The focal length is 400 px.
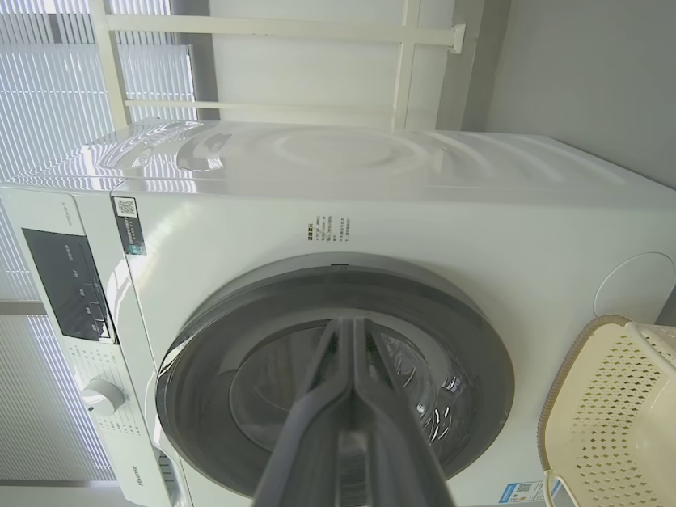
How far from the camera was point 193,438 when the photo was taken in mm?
532

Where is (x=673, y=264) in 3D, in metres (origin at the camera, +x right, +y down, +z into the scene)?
(0.427, 0.014, 0.493)

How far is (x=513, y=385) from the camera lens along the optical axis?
1.668ft

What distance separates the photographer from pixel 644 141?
0.614 m

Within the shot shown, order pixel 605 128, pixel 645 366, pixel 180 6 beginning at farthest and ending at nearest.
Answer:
pixel 180 6 → pixel 605 128 → pixel 645 366

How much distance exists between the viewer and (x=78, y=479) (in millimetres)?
1916

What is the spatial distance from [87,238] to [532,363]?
0.591 m

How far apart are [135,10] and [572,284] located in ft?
4.370

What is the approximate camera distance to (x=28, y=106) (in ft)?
4.288

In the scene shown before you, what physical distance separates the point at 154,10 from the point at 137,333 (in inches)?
42.88

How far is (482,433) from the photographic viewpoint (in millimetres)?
553

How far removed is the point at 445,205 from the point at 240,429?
44.0 cm

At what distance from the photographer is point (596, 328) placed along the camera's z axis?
1.627ft

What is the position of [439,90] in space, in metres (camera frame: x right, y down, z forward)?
(0.320, -0.516, 1.315)

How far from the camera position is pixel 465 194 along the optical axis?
474mm

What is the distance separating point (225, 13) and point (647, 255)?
122.3 cm

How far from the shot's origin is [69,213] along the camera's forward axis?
427 mm

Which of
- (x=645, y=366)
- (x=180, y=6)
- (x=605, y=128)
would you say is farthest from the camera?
(x=180, y=6)

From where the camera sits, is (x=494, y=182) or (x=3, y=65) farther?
(x=3, y=65)

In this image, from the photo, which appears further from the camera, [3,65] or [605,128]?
[3,65]

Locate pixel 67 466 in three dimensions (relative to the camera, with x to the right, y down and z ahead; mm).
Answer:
(-1394, 1091, 1890)

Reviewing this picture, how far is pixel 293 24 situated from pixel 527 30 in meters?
0.632

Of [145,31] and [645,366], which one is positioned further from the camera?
[145,31]
